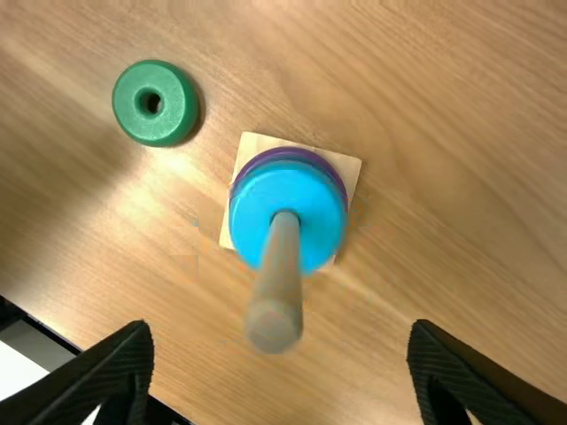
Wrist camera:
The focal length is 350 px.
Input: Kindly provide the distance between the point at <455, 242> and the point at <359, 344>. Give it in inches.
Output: about 4.4 in
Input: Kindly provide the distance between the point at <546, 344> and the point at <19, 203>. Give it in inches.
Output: about 17.0 in
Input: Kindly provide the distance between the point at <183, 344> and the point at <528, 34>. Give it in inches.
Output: about 13.5 in
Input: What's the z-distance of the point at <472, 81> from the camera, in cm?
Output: about 23.8 cm
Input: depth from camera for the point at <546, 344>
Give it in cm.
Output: about 27.2 cm
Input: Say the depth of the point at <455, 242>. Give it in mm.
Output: about 260 mm
